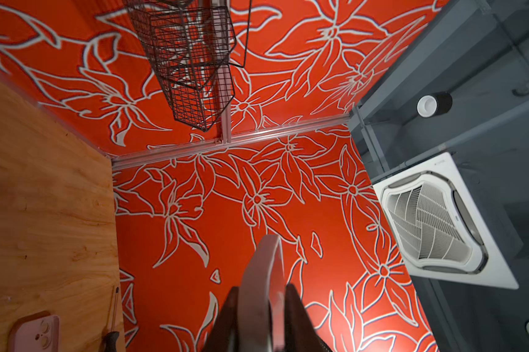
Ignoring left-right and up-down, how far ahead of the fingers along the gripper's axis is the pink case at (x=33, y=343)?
Roughly 11.8 cm ahead of the tips.
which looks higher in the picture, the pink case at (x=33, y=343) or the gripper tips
In the picture, the gripper tips appear higher than the pink case at (x=33, y=343).
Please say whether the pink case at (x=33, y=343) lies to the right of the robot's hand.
No.
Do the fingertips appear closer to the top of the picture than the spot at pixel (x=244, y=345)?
Yes.
